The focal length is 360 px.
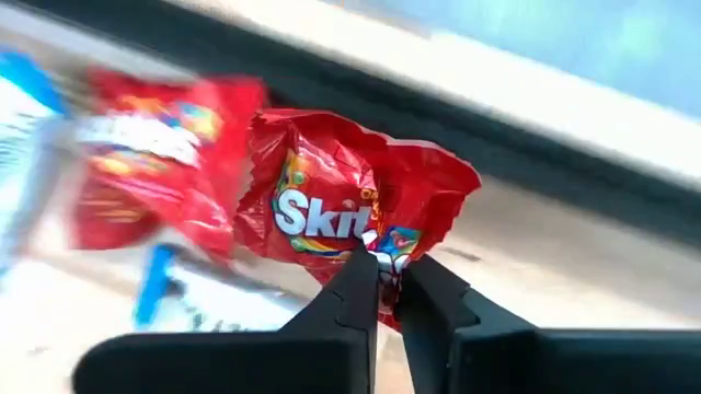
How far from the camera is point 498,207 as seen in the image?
5.58 inches

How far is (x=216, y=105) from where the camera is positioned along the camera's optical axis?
0.124 metres

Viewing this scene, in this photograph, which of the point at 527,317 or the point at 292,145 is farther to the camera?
the point at 527,317

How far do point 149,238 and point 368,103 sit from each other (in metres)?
0.105

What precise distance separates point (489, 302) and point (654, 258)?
117mm

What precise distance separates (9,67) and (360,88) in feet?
0.427

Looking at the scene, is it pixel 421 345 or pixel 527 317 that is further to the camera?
pixel 527 317

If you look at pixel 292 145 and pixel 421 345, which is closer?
pixel 421 345

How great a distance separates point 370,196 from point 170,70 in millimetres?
103

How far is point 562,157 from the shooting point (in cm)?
12.9

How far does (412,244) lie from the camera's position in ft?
0.333

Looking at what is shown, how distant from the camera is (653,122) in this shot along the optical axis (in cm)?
13.9

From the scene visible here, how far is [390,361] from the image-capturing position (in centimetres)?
14.5

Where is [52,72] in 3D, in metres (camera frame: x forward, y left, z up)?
(0.148, 0.128, 0.052)

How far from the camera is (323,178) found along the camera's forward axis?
0.350 feet

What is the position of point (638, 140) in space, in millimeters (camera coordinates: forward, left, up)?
(130, -104, 21)

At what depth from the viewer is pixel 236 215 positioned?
12.2 cm
